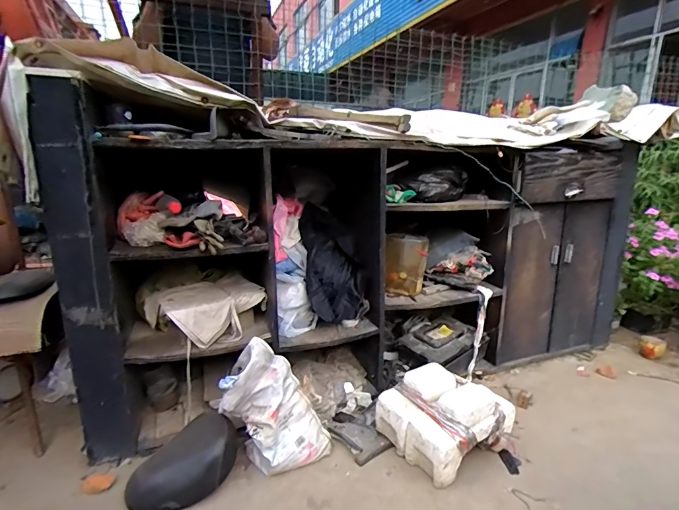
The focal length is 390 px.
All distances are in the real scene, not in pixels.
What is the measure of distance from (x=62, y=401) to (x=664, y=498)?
1.764m

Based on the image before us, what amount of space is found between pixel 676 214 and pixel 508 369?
50.43 inches

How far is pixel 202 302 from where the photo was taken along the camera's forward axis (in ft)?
3.638

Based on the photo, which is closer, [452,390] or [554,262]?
[452,390]

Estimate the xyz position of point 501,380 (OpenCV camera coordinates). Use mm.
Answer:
(605, 467, 1447)

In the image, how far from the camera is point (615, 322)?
1.648 m

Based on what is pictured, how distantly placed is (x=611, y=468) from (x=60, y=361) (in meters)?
1.701

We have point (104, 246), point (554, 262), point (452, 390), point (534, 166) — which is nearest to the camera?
point (104, 246)

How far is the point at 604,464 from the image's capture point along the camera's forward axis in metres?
1.056

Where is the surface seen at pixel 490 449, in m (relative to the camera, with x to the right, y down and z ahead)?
(0.425, 0.548, 1.093)

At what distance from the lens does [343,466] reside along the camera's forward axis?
3.441ft

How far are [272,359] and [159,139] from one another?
2.088 feet

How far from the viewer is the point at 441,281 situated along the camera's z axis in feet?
4.647

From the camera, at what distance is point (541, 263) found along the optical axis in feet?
4.686

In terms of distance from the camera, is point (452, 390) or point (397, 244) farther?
point (397, 244)

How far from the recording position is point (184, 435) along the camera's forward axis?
1018 mm

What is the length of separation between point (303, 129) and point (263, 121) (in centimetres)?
11.3

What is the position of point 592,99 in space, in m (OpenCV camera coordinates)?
(0.918, -0.565, 1.408)

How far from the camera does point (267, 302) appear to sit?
116.8 centimetres

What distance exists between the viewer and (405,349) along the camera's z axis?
1.416 meters

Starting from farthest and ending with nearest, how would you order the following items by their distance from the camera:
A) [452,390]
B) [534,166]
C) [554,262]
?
[554,262], [534,166], [452,390]

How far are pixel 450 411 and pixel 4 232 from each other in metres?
1.472
